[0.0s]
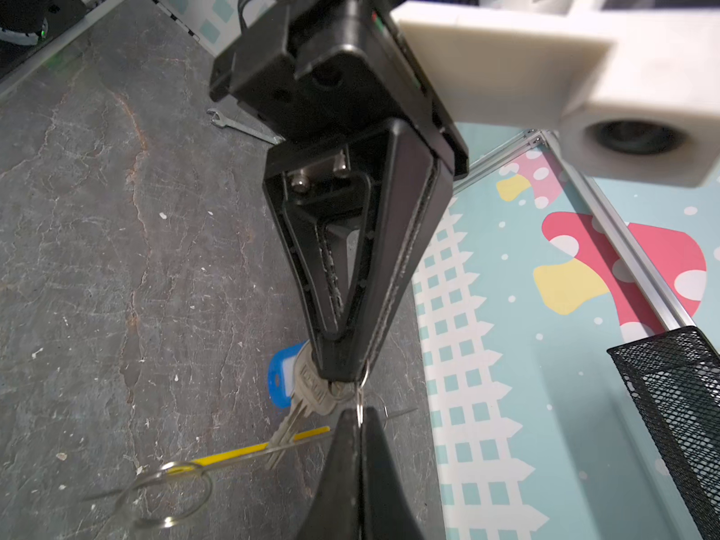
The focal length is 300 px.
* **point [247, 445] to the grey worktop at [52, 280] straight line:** 23.0cm
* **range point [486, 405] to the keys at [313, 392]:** 57.4cm
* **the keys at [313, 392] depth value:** 12.6cm
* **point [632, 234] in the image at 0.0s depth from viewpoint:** 51.3cm
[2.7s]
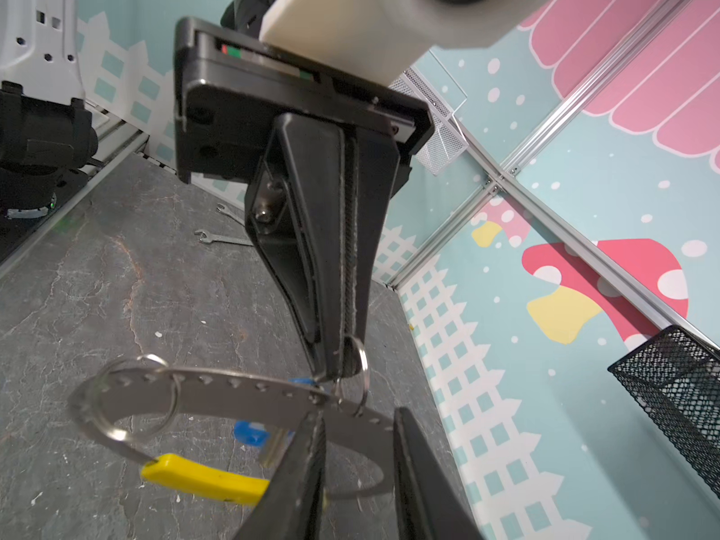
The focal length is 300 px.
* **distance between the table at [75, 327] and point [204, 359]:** 13.6cm
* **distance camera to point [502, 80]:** 66.9cm
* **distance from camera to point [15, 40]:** 26.0cm
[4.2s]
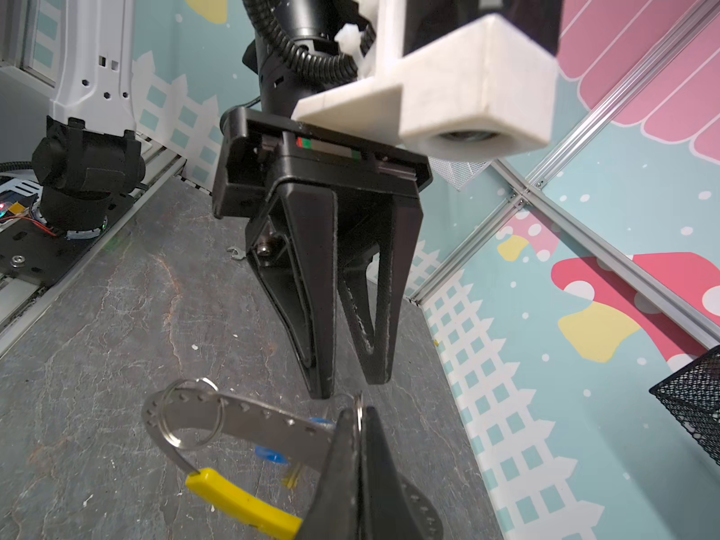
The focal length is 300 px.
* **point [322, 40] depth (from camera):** 15.9cm
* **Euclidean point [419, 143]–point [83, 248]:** 47.7cm
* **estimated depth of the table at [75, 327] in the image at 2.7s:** 32.7cm
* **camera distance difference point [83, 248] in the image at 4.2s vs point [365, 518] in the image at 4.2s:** 32.2cm
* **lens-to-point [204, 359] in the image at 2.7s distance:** 39.9cm
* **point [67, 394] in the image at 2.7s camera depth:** 29.0cm
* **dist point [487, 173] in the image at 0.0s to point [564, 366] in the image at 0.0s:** 48.1cm
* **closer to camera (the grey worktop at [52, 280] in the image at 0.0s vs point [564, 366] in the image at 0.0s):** The grey worktop at [52, 280] in the image at 0.0s
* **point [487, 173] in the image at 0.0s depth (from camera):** 80.1cm
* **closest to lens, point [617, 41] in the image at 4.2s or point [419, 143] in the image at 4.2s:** Point [419, 143] in the image at 4.2s
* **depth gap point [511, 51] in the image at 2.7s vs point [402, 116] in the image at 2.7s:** 50.4cm
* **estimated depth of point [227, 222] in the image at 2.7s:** 60.9cm
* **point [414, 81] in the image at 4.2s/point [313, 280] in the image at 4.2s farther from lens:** Point [313, 280] in the image at 4.2s
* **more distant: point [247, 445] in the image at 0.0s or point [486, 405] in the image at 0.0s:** Point [486, 405] in the image at 0.0s
